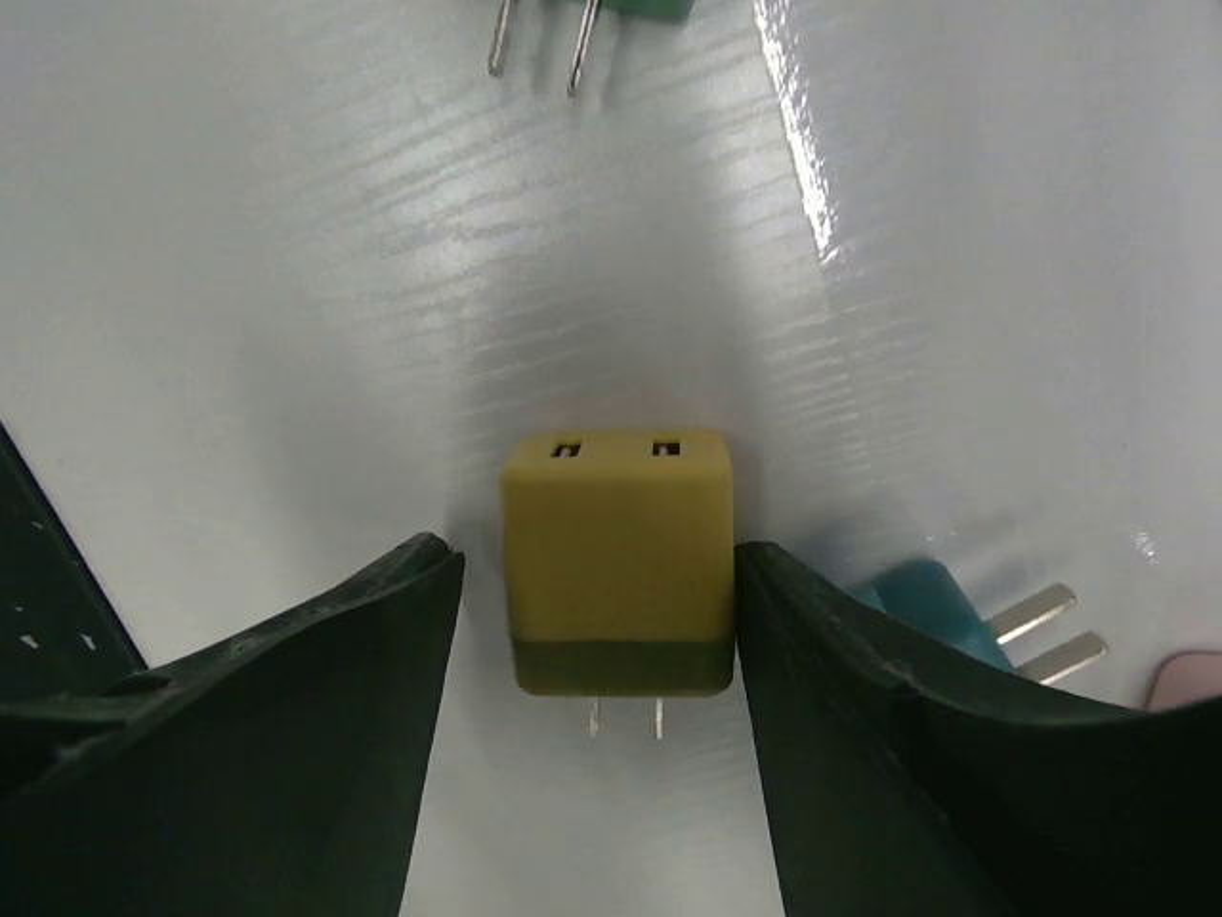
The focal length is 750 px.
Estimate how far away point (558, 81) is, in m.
0.127
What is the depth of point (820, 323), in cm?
13.7
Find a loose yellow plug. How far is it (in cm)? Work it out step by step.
Location: (615, 545)
Opposite edges: (505, 586), (734, 581)
Span in the image = √((734 − 505)² + (586 − 581)²) = 229 px
True span ≈ 3.9 cm
Depth = focal length × true span ÷ span in the image = 750 × 3.9 ÷ 229 = 12.8 cm
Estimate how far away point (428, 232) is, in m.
0.137
